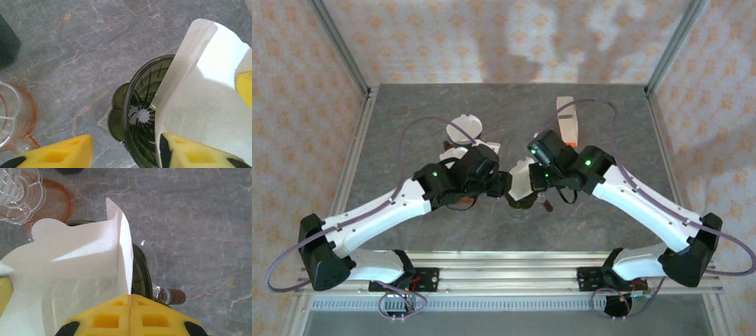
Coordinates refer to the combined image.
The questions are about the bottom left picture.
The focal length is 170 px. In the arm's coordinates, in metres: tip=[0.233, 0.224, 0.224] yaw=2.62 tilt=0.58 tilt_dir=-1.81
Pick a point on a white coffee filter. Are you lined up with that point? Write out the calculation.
White coffee filter: at (77, 262)
Spot straight below the gripper: (153, 270)
Gap right in the picture ≈ -0.043 m
Gap up in the picture ≈ 0.020 m
Picture right, in the arm's axes = (cos(yaw), sin(yaw)) = (cos(2.62), sin(2.62)) = (-0.867, 0.498)
Picture up, in the arm's axes = (-sin(yaw), cos(yaw)) = (-0.498, -0.867)
Move = gap right × picture right + gap up × picture up = -0.043 × (-0.867, 0.498) + 0.020 × (-0.498, -0.867) = (0.027, -0.039) m
Goal = tip + move = (0.233, 0.224) + (0.027, -0.039) = (0.260, 0.185) m
Distance to move = √(0.027² + (-0.039)²) = 0.047 m
Lined up (within 0.02 m)? 0.047 ≥ 0.02, so no
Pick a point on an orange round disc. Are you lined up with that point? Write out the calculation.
Orange round disc: at (57, 200)
Spot straight below the gripper: (153, 270)
Gap right in the picture ≈ -0.187 m
Gap up in the picture ≈ 0.134 m
Picture right, in the arm's axes = (cos(yaw), sin(yaw)) = (cos(2.62), sin(2.62)) = (-0.867, 0.498)
Picture up, in the arm's axes = (-sin(yaw), cos(yaw)) = (-0.498, -0.867)
Move = gap right × picture right + gap up × picture up = -0.187 × (-0.867, 0.498) + 0.134 × (-0.498, -0.867) = (0.095, -0.209) m
Goal = tip + move = (0.233, 0.224) + (0.095, -0.209) = (0.328, 0.015) m
Distance to move = √(0.095² + (-0.209)²) = 0.230 m
Lined up (within 0.02 m)? 0.230 ≥ 0.02, so no
